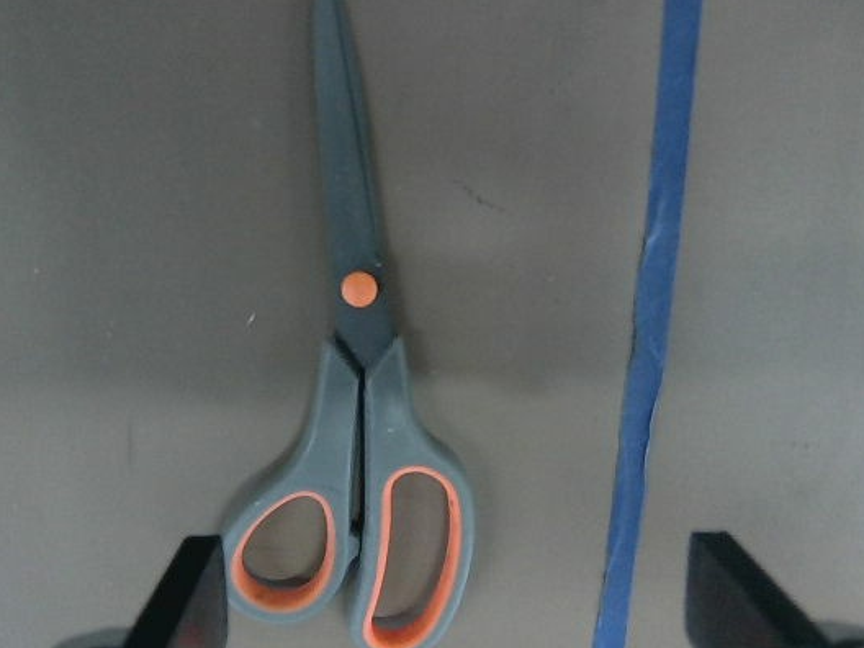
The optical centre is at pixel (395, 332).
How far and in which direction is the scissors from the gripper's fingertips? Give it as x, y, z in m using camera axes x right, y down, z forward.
(-0.021, -0.026, 0.063)
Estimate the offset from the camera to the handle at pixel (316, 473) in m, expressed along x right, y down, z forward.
(-0.023, 0.041, 0.220)
